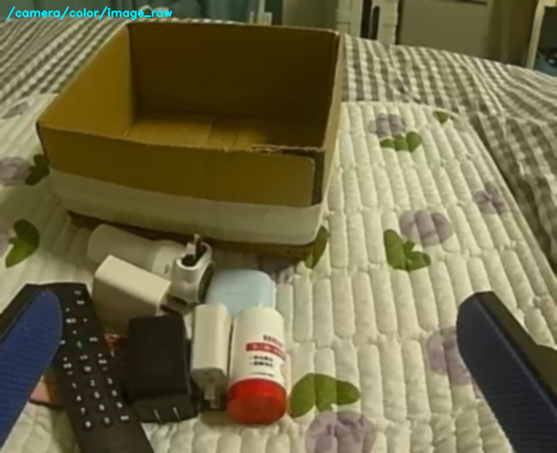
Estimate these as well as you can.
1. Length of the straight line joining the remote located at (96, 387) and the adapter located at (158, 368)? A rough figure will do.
Roughly 38 millimeters.
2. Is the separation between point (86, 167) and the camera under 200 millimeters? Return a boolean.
False
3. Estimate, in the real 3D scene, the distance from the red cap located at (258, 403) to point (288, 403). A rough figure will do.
Roughly 26 millimeters.
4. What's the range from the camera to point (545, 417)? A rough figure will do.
Roughly 70 millimeters.
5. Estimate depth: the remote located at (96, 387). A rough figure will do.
Roughly 248 millimeters.
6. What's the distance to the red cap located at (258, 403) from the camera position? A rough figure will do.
Roughly 253 millimeters.
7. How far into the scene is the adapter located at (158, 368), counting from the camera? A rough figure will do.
Roughly 261 millimeters.
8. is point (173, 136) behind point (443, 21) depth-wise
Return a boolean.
False
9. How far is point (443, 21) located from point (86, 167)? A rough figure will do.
Roughly 1859 millimeters.
